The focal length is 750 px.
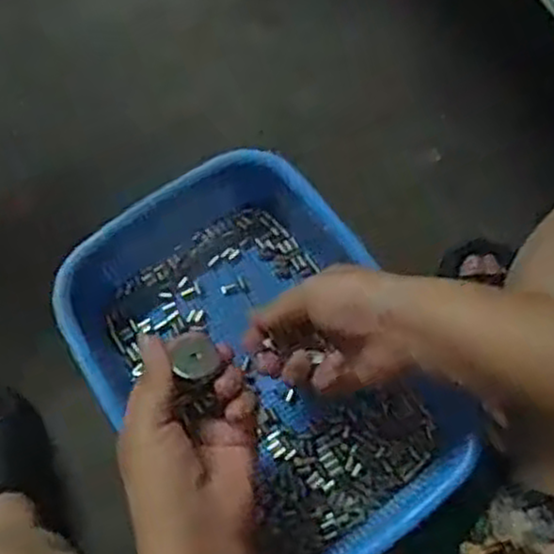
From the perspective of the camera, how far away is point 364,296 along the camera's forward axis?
45.9cm

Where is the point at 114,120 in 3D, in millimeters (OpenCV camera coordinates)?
(-225, -217, 1026)

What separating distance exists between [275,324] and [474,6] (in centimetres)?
54.5

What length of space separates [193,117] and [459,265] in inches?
16.52

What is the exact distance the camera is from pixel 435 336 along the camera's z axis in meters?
0.440

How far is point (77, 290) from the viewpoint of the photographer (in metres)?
0.594

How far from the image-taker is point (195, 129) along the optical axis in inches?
40.77

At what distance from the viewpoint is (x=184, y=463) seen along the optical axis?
418mm

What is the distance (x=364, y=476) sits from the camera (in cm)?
56.1

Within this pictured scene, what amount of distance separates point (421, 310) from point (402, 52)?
58.1 cm

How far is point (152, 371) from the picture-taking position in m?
0.431

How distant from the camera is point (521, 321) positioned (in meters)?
0.420

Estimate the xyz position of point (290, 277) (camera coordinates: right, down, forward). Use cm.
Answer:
(1.0, -0.1, 60.6)

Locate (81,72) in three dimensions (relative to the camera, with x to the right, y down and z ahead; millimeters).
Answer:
(-268, -281, 1015)

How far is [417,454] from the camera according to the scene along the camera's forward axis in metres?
0.562

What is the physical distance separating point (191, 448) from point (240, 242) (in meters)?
0.227
